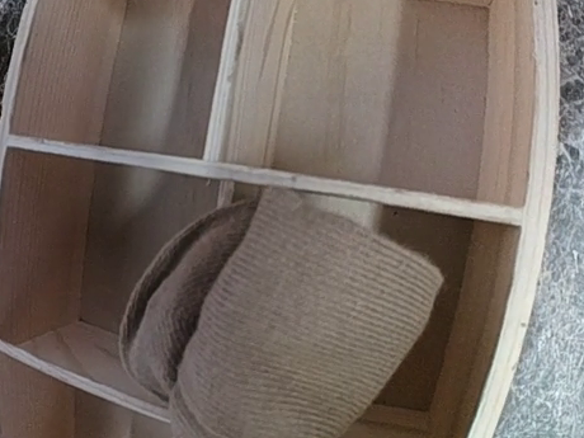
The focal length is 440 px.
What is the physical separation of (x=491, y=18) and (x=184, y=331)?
13.8 cm

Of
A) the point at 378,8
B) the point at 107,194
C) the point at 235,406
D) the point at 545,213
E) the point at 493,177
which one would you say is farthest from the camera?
the point at 107,194

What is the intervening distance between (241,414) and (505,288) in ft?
0.21

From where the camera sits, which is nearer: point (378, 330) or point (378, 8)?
point (378, 330)

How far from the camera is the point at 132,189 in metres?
0.16

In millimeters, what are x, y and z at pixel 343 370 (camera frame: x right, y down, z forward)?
(9, 25, 69)

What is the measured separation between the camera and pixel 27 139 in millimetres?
113

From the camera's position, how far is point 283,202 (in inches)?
2.85

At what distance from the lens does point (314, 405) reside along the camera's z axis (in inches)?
2.62

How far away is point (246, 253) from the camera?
0.07 meters

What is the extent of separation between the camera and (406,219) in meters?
0.14

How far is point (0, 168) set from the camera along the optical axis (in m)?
0.12

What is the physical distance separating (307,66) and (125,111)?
7.4 centimetres

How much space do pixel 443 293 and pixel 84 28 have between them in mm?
160

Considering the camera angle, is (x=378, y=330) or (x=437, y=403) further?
(x=437, y=403)

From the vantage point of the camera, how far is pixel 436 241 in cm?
14.1

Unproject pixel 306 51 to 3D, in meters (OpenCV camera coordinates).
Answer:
(0.006, -0.059, 0.146)

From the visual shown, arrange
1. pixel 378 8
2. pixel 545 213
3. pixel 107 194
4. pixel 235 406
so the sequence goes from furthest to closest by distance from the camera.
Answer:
pixel 107 194 > pixel 378 8 > pixel 545 213 > pixel 235 406

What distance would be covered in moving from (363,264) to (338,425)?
0.03m

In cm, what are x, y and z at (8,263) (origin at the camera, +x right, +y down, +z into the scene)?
(-9.4, 1.6, 12.3)

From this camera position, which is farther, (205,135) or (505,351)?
(205,135)

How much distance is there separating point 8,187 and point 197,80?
79mm

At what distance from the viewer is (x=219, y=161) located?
0.10 meters
